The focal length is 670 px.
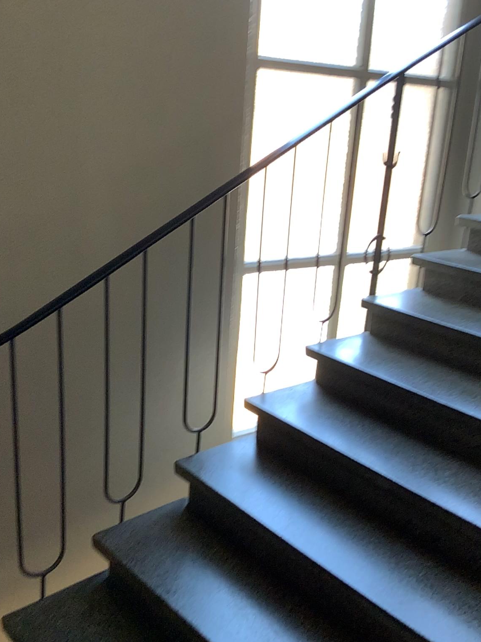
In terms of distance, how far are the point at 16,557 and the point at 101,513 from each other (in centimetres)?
35

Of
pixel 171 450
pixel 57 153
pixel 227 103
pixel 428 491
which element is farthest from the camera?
pixel 171 450

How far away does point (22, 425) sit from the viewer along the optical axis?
2409 mm

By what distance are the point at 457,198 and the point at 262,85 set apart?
1363mm

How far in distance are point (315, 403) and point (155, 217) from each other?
920 mm

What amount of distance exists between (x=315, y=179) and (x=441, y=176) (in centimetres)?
105

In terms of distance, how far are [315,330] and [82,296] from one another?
1.29m

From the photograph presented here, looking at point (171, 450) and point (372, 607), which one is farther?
point (171, 450)

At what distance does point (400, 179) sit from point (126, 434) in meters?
1.90

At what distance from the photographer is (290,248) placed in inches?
121

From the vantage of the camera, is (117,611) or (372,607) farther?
(117,611)

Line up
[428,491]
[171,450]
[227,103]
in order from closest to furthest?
[428,491] → [227,103] → [171,450]

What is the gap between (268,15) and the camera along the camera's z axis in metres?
2.84

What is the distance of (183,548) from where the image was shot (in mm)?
2147

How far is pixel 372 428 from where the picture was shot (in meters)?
2.38

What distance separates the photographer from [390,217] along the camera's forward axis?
3451 millimetres

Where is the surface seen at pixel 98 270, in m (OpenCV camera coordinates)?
(-0.48, -0.17, 2.29)

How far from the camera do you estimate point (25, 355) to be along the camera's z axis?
232cm

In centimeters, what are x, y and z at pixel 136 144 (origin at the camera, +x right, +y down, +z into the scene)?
(-36, -61, 232)

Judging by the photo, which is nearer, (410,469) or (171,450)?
(410,469)

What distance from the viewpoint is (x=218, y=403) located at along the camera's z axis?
9.56ft

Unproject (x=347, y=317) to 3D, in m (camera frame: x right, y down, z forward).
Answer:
(0.53, -0.02, 3.34)

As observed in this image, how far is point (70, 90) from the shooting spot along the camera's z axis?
214 centimetres
